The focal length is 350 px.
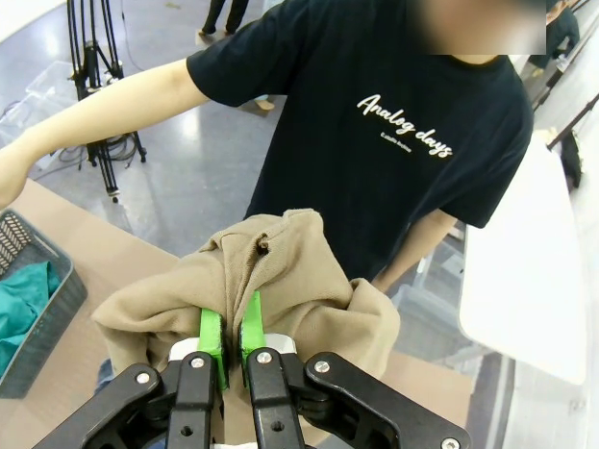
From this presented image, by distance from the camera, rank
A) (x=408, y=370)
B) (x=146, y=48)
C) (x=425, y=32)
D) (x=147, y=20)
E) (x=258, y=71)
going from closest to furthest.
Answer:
1. (x=425, y=32)
2. (x=258, y=71)
3. (x=408, y=370)
4. (x=146, y=48)
5. (x=147, y=20)

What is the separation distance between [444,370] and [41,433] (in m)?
0.84

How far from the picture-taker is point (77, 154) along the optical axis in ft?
5.73

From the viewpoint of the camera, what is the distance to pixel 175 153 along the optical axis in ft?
6.23

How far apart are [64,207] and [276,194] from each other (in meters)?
0.49

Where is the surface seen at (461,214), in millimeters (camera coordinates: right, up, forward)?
(262, 16, 527)

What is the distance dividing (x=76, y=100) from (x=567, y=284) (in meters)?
2.69

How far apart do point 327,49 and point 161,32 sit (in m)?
2.76

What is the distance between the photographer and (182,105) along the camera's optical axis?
473 mm

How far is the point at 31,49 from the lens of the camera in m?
2.11

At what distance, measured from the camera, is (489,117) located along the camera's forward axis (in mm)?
402

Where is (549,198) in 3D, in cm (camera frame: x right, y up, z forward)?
(102.7, 11.1, 117.7)

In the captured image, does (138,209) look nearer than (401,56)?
No

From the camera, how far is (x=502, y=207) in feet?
3.43

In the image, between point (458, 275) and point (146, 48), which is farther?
point (146, 48)

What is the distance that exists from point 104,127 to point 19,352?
37.9 centimetres

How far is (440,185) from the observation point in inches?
18.82

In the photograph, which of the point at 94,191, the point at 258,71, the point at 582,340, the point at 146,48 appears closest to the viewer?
the point at 258,71

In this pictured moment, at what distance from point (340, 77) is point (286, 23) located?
108mm

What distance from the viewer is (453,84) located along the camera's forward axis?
387mm

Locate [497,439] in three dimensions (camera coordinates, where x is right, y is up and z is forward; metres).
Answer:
(1.068, -1.155, 1.406)

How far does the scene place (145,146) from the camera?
1880 mm

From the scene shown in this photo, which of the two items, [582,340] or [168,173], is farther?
[168,173]
